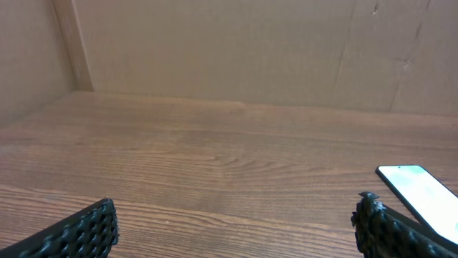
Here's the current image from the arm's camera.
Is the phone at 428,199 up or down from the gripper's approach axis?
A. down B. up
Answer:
A
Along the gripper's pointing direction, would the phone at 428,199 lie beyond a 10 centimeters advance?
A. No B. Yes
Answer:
B
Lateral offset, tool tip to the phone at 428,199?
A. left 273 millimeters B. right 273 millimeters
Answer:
B
